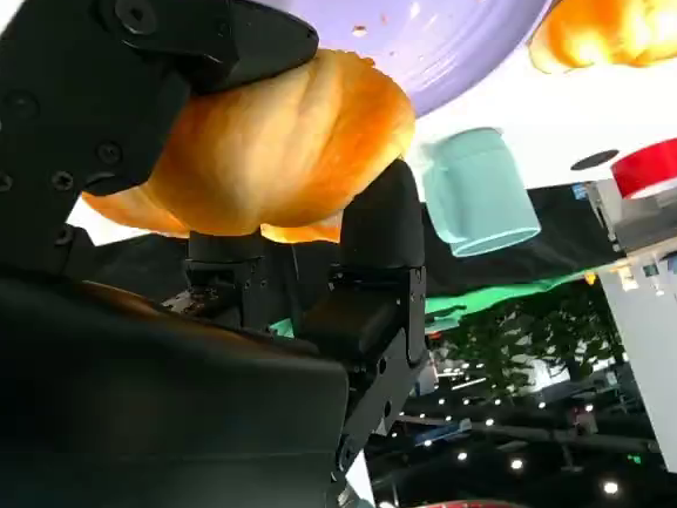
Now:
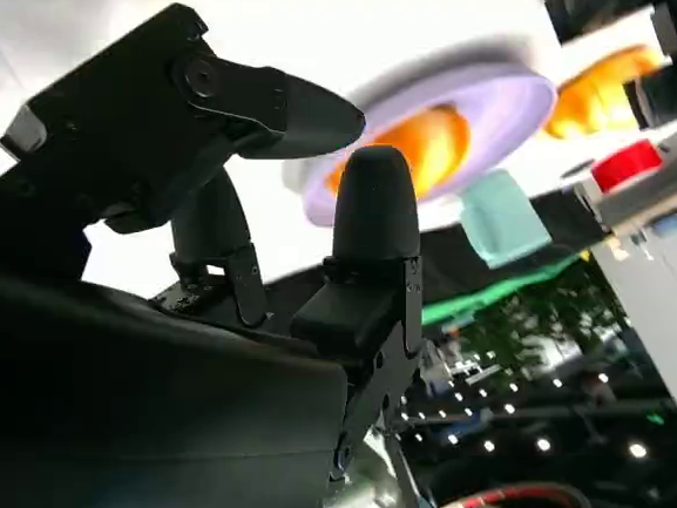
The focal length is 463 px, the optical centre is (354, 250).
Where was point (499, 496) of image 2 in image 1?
[462, 507]
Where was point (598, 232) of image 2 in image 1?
[608, 251]
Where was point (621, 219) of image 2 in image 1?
[636, 248]
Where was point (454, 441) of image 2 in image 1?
[428, 445]
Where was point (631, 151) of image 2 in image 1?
[666, 150]
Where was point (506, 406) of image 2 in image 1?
[486, 420]
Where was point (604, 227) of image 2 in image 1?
[616, 246]
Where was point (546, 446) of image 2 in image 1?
[518, 465]
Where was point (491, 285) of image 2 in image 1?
[477, 291]
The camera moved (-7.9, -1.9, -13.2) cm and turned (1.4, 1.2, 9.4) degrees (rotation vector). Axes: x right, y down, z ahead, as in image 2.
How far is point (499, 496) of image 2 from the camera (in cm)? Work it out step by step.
Same point in image 1: (462, 507)
Lens distortion: small
Corrected for the turn = (462, 507) rotated by (-1.4, -1.2, -9.4) degrees = (495, 500)
Disparity in x = 495 − 499 = -4 px, too small to triangulate
Estimated depth ≈ 421.3 cm
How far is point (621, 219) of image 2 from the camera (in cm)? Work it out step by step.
Same point in image 1: (636, 248)
Lens distortion: small
Corrected for the turn = (636, 248) rotated by (-1.4, -1.2, -9.4) degrees = (620, 215)
Disparity in y = 215 − 219 = -4 px, too small to triangulate
Estimated depth ≈ 214.3 cm
